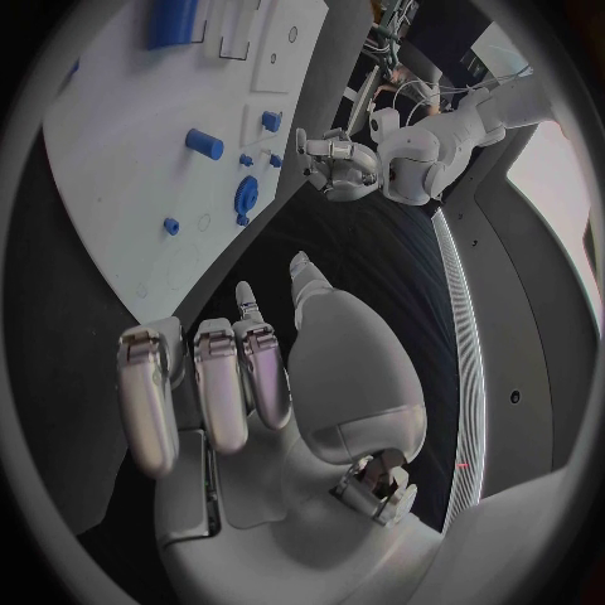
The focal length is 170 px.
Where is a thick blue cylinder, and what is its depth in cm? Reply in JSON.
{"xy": [213, 148], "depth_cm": 11.1}
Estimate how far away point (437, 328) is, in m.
1.175
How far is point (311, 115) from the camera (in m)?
0.353
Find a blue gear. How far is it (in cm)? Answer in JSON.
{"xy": [246, 194], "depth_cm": 26.9}
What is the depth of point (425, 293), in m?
1.292
